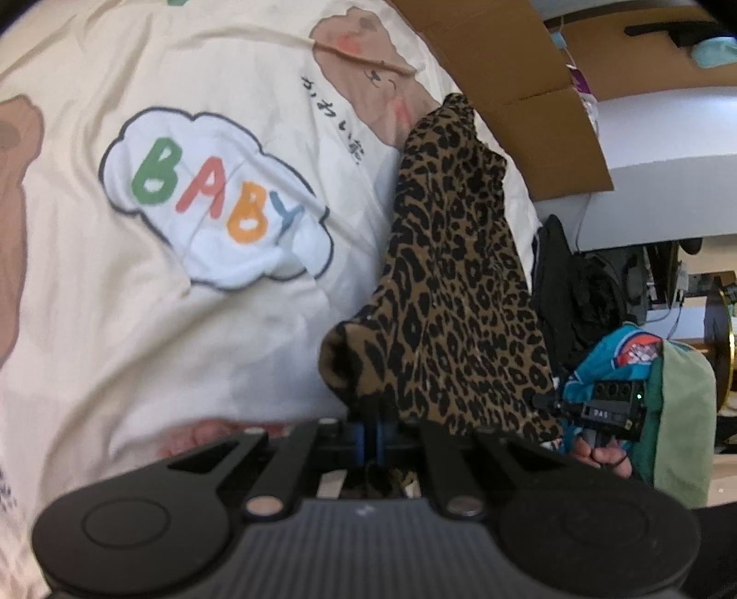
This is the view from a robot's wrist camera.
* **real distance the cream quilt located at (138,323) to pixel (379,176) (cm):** 24.6
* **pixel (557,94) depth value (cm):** 46.3
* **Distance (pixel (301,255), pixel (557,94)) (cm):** 58.8
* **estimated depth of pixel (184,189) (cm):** 17.8
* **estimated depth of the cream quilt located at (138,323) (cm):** 14.3
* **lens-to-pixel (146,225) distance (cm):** 15.5
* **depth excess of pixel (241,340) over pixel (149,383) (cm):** 4.5
